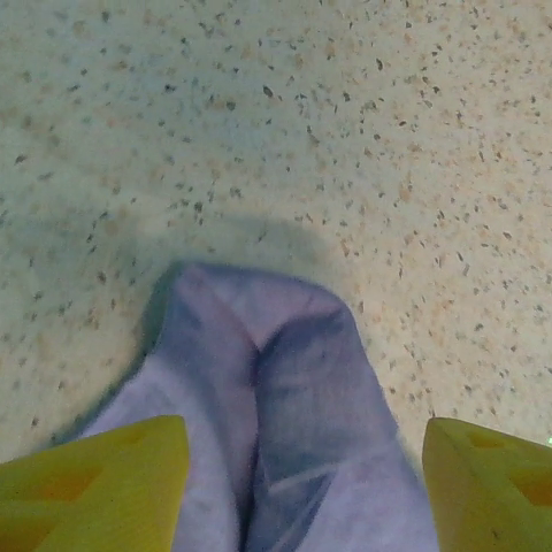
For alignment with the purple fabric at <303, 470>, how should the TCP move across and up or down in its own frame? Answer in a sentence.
Move the gripper 1 mm left and 42 mm down.
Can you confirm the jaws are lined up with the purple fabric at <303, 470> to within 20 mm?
no
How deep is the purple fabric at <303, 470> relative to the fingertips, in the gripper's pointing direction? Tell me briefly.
Approximately 27 mm.
